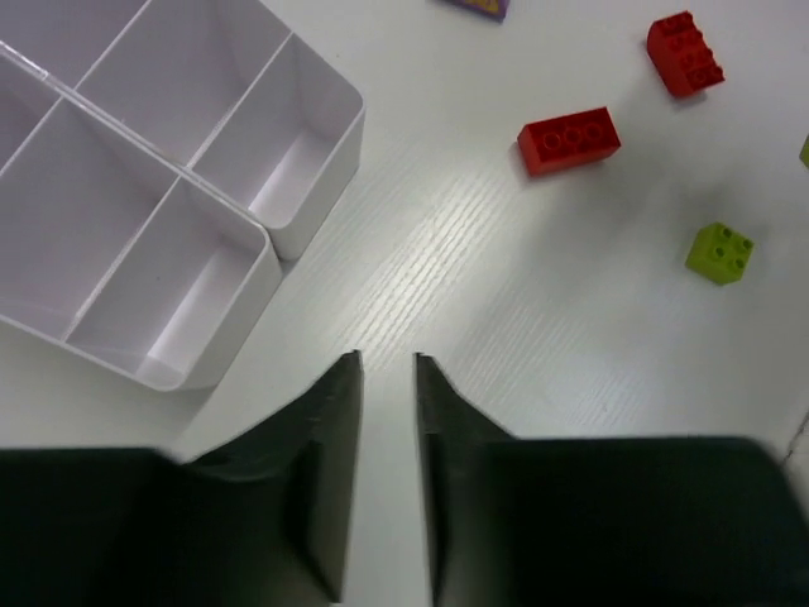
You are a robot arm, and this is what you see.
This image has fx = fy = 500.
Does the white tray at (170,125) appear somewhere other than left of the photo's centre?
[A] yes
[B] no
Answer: [B]
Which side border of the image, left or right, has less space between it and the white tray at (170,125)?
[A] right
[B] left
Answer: [B]
